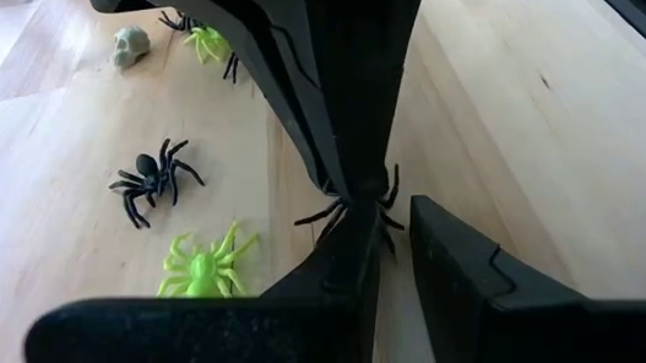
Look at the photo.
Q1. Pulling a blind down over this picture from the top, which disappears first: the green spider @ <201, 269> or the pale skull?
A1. the pale skull

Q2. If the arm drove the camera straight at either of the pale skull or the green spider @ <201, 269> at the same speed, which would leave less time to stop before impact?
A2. the green spider

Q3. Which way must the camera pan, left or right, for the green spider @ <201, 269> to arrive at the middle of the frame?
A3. left

